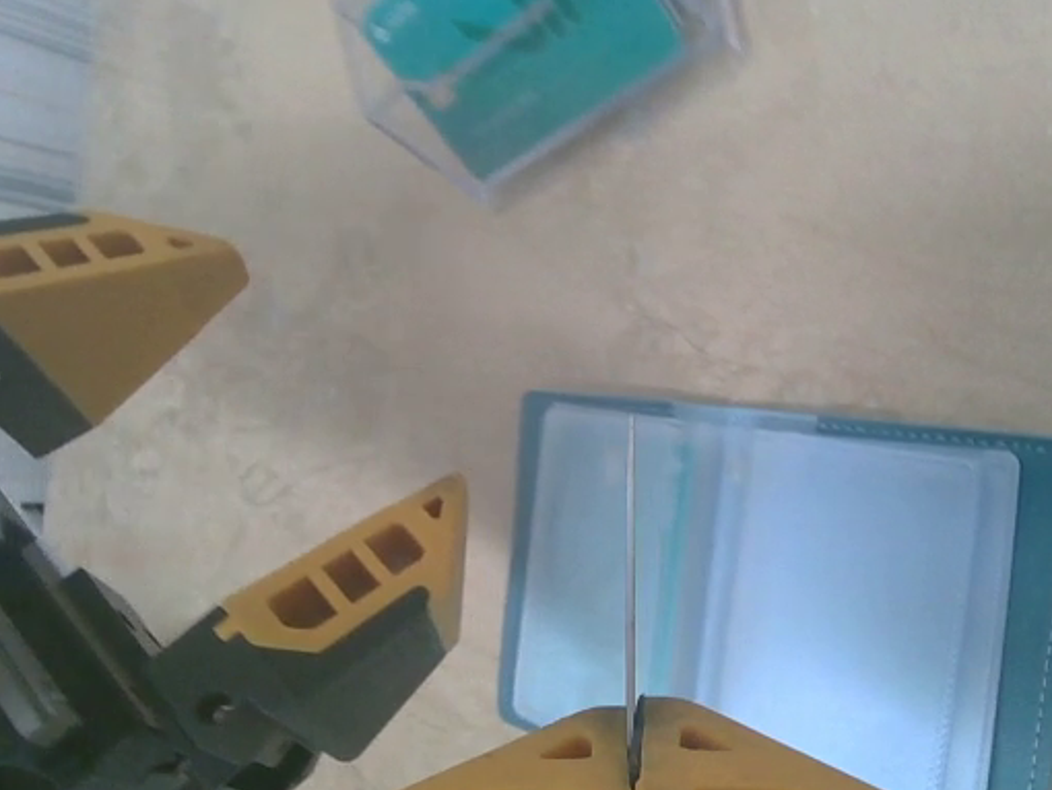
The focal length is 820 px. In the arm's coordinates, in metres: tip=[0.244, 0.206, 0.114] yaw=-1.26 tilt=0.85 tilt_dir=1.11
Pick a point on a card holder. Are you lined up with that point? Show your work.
Card holder: pixel (848, 619)
Where the gripper would land if lowered vertically: (938, 642)
Gap right in the image ≈ -0.020 m
Gap up in the image ≈ 0.003 m
Image right, in the arm's axes = (cos(yaw), sin(yaw)) = (cos(-1.26), sin(-1.26)) = (0.306, -0.952)
Image up, in the arm's axes = (-sin(yaw), cos(yaw)) = (0.952, 0.306)
Move = gap right × image right + gap up × image up = -0.020 × (0.306, -0.952) + 0.003 × (0.952, 0.306) = (-0.003, 0.020) m
Target = tip + move = (0.244, 0.206) + (-0.003, 0.020) = (0.241, 0.226) m
Distance to move = √((-0.003)² + 0.020²) = 0.02022 m
Lined up (within 0.02 m)? 0.02022 ≥ 0.02, so no
